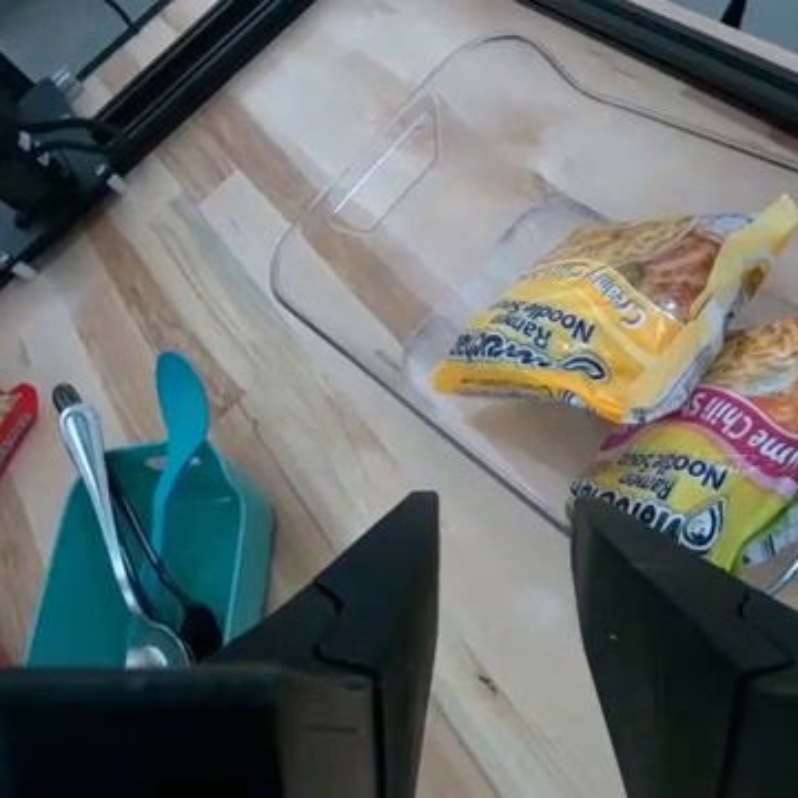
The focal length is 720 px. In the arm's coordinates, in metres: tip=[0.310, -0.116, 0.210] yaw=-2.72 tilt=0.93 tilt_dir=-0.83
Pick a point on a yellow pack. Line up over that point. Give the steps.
Yellow pack: pixel (597, 340)
Going straight down, the gripper lands at: (676, 694)
Error right in the picture ≈ -0.003 m
Error up in the picture ≈ 0.120 m
Picture right, in the arm's axes = (cos(yaw), sin(yaw)) = (cos(-2.72), sin(-2.72)) = (-0.912, -0.409)
Picture up, in the arm's axes = (-sin(yaw), cos(yaw)) = (0.409, -0.912)
Move = error right * picture right + error up * picture up = -0.003 * (-0.912, -0.409) + 0.120 * (0.409, -0.912) = (0.052, -0.108) m
Goal = tip + move = (0.310, -0.116) + (0.052, -0.108) = (0.362, -0.224) m
Length of the move = sqrt(0.052^2 + (-0.108)^2) = 0.120 m
Already lined up (within 0.02 m)? 0.120 >= 0.02, so no
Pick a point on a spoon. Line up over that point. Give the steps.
Spoon: pixel (158, 650)
Going straight down, the gripper lands at: (676, 694)
Error right in the picture ≈ -0.253 m
Error up in the picture ≈ 0.029 m
Picture right, in the arm's axes = (cos(yaw), sin(yaw)) = (cos(-2.72), sin(-2.72)) = (-0.912, -0.409)
Picture up, in the arm's axes = (-sin(yaw), cos(yaw)) = (0.409, -0.912)
Move = error right * picture right + error up * picture up = -0.253 * (-0.912, -0.409) + 0.029 * (0.409, -0.912) = (0.243, 0.077) m
Goal = tip + move = (0.310, -0.116) + (0.243, 0.077) = (0.553, -0.039) m
Length of the move = sqrt(0.243^2 + 0.077^2) = 0.255 m
Already lined up (within 0.02 m)? 0.255 >= 0.02, so no
